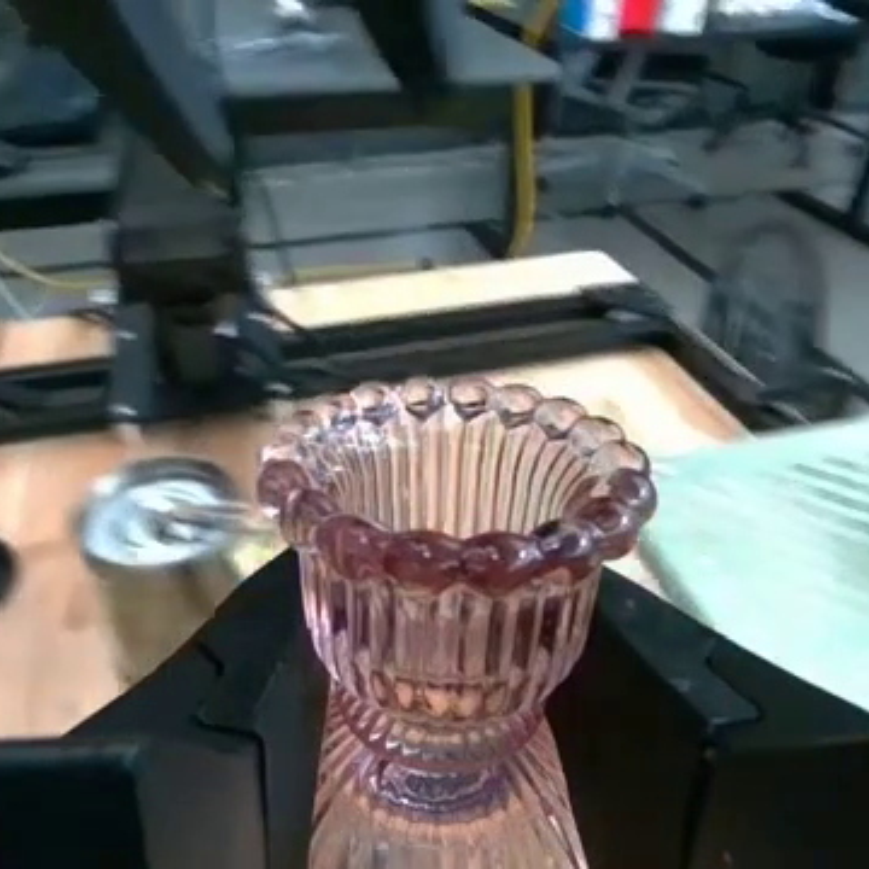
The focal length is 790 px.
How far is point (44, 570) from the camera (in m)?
0.449
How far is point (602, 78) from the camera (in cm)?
286.9
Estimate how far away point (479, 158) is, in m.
3.556
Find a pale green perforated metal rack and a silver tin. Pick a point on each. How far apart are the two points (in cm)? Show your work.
Pale green perforated metal rack: pixel (819, 544), depth: about 26.3 cm
Silver tin: pixel (160, 508), depth: about 35.5 cm
Offset across the image: about 24.6 cm
Depth offset = 35.5 - 26.3 = 9.2 cm
Distance = sqrt(offset across the image^2 + depth offset^2) = sqrt(24.6^2 + 9.2^2) = 26.3 cm
